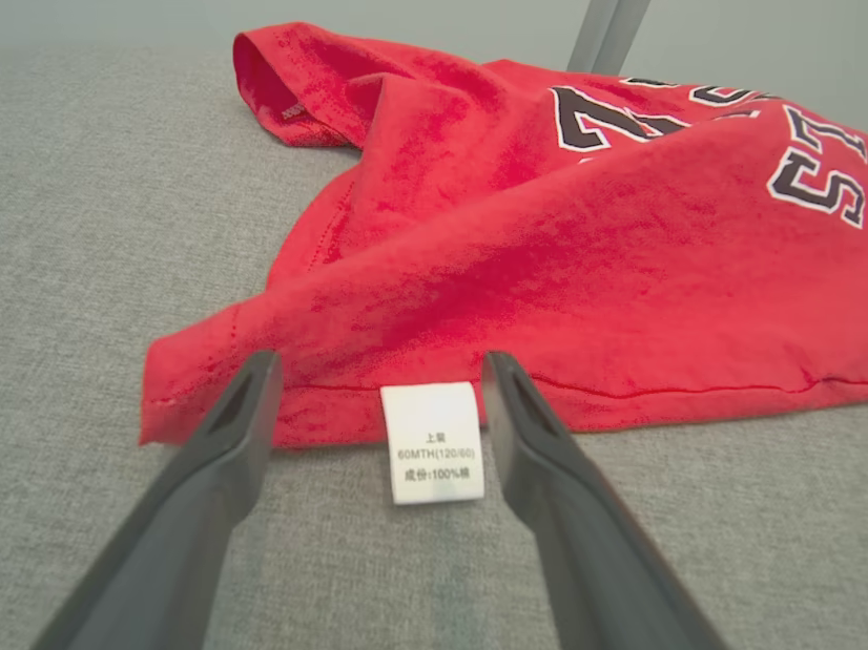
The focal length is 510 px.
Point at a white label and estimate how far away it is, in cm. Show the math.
Pixel: (429, 410)
Edge pixels: (427, 384), (439, 501)
Apparent size = √((439 − 427)² + (501 − 384)²) = 118 px
Physical size ≈ 3.1 cm
Depth = focal length × physical size ÷ apparent size = 510 × 3.1 ÷ 118 = 13.4 cm
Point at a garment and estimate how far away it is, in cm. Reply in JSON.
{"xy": [723, 259], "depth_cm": 19.4}
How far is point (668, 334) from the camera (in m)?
0.18
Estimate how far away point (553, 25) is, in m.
0.59
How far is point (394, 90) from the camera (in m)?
0.21
